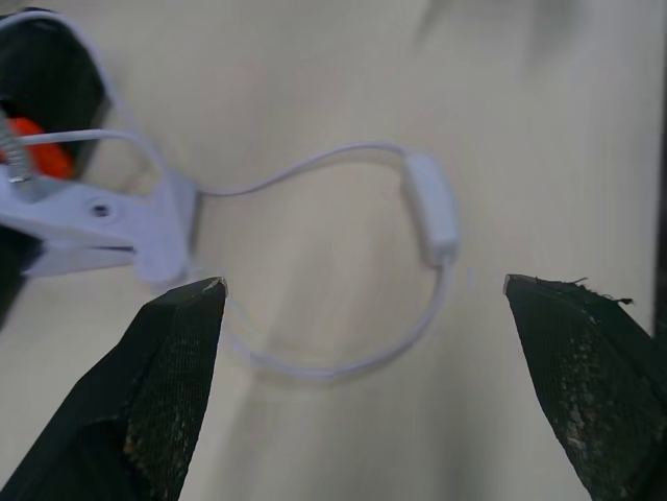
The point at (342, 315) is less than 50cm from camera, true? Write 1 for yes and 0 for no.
1
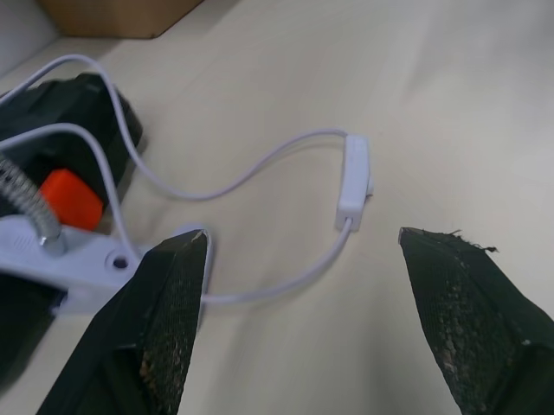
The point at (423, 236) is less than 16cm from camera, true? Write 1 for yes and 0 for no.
1
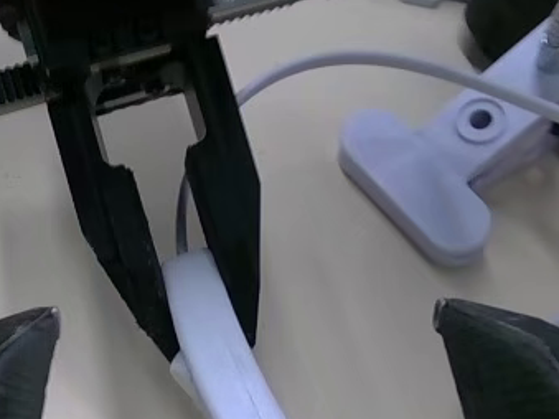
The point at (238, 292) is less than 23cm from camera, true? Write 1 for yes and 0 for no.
1
